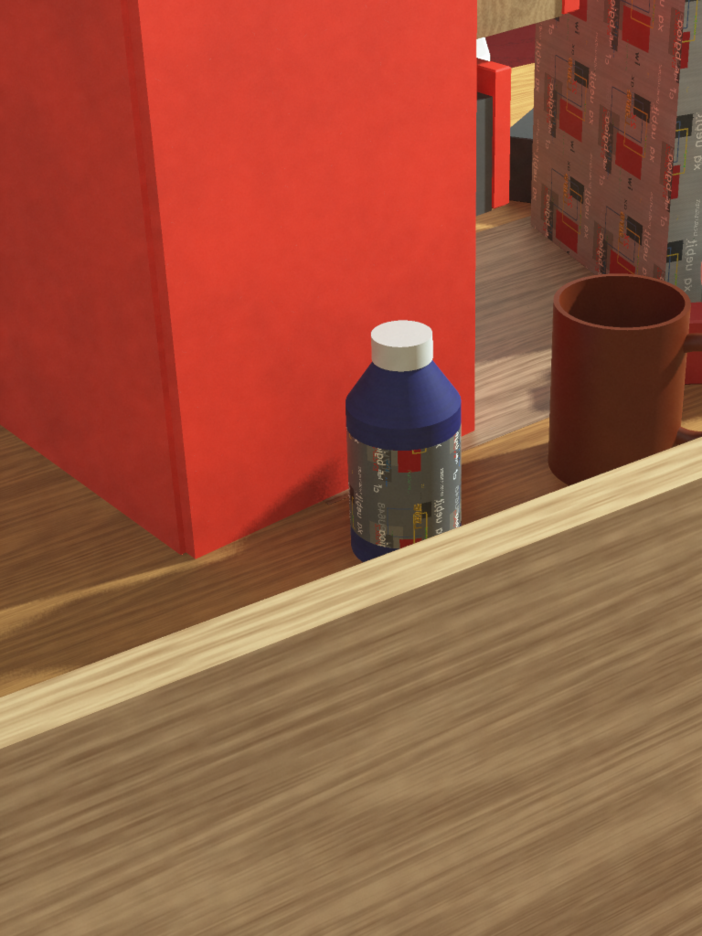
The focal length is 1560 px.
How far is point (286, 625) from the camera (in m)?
0.442
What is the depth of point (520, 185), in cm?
123.0
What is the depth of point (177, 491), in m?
0.799
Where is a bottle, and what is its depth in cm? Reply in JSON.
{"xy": [402, 444], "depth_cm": 75.7}
